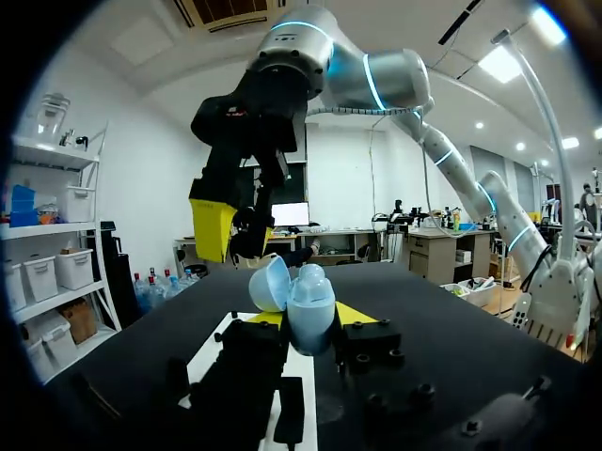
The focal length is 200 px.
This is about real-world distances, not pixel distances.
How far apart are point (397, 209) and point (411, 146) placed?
160.3cm

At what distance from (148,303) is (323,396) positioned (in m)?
1.869

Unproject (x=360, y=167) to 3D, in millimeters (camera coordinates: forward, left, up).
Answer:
(2881, -778, 950)

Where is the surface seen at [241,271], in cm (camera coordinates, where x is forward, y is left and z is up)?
(67.8, 25.0, -15.1)

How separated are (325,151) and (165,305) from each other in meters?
2.946

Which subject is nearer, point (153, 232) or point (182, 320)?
point (182, 320)

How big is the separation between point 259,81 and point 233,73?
2097mm

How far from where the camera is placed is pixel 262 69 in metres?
0.152

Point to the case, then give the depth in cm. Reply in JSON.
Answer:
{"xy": [309, 304], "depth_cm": 9.2}

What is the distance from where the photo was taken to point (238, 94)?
0.476 ft

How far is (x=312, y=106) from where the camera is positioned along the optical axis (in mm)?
2300

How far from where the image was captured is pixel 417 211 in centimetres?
174.0

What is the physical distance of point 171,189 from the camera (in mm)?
2176

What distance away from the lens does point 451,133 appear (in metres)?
2.560

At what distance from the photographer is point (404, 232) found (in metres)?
1.821

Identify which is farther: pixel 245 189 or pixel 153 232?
pixel 245 189

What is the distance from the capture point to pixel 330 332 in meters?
0.094

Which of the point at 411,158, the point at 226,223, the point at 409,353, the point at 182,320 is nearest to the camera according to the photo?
the point at 226,223
